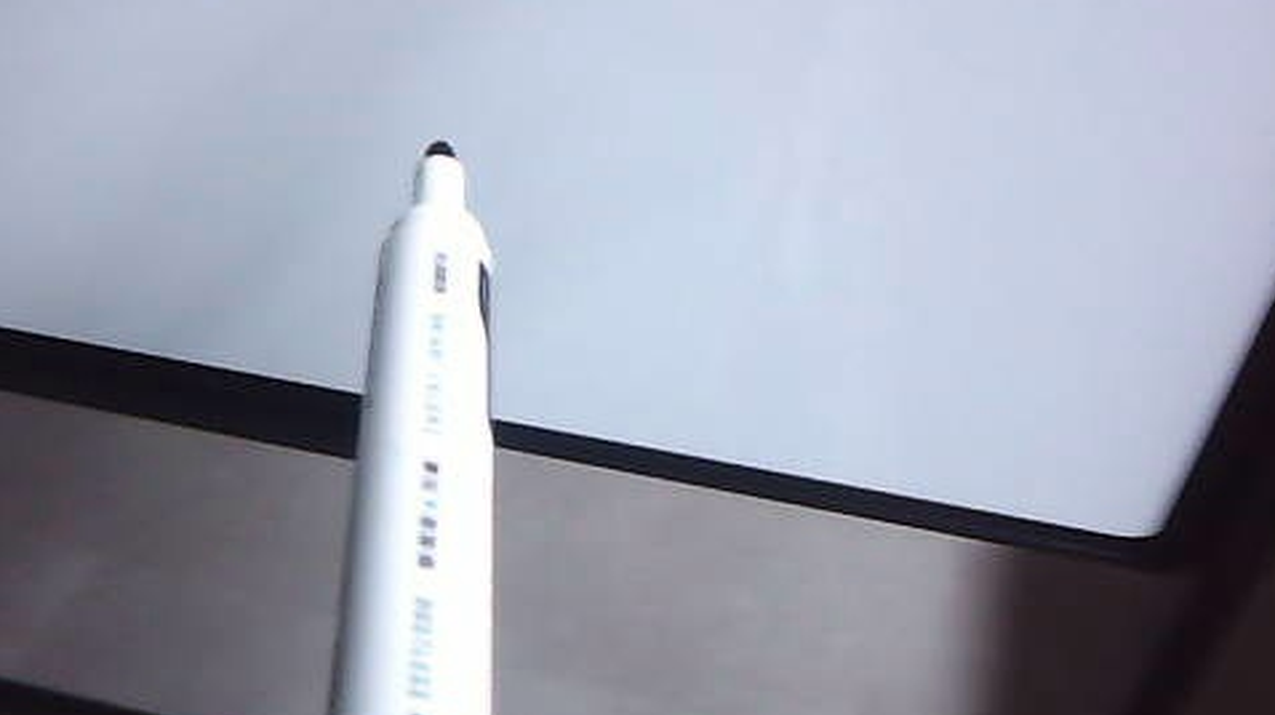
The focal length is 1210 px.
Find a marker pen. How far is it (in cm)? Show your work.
Position in the image: (409, 574)
Edge pixels: (344, 596), (492, 615)
Size in pixels = √((492 − 344)² + (615 − 596)²) = 149 px
Actual size ≈ 1.4 cm
Distance from the camera = focal length × actual size ÷ size in pixels = 1210 × 1.4 ÷ 149 = 11.4 cm
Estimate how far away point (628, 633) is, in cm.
111.3
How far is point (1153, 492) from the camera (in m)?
0.466
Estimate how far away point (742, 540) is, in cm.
115.6
